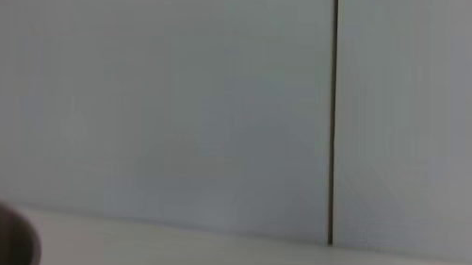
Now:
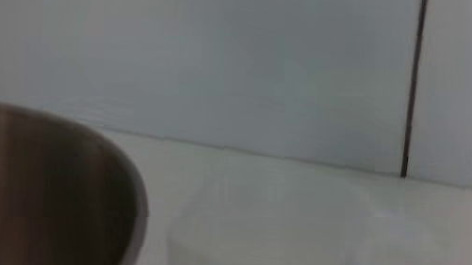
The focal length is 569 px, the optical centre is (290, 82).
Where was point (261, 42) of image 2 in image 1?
[202, 123]
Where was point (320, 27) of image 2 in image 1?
[252, 107]
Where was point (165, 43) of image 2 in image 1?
[120, 128]
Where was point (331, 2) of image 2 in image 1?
[259, 85]
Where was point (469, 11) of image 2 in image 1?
[372, 89]
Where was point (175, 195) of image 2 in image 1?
[122, 263]
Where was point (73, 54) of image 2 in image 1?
[40, 141]
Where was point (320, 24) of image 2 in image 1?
[251, 105]
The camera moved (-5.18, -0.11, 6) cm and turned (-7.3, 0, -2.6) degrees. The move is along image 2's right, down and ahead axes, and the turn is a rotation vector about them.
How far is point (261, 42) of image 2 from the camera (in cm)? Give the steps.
Same point in image 1: (202, 123)
Lens distortion: small
Without the rotation = (202, 123) rotated by (7.3, 0, 2.6) degrees = (202, 46)
Shift in x = 202 − 261 = -59 px
Pixels from centre = 202 − 290 = -88 px
Depth = (focal length × move right − pixels from centre × move ahead) ÷ shift = (569 × (-5.18) − (-88) × 6) ÷ (-59) = (-2947.42 − (-528)) ÷ (-59) = -2419.42 ÷ (-59) = 41.0 cm
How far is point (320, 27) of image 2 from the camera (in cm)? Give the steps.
Same point in image 1: (252, 107)
Lens distortion: small
Without the rotation = (252, 107) rotated by (7.3, 0, 2.6) degrees = (252, 33)
Shift in x = 252 − 320 = -68 px
Pixels from centre = 252 − 290 = -38 px
Depth = (focal length × move right − pixels from centre × move ahead) ÷ shift = (569 × (-5.18) − (-38) × 6) ÷ (-68) = (-2947.42 − (-228)) ÷ (-68) = -2719.42 ÷ (-68) = 40.0 cm
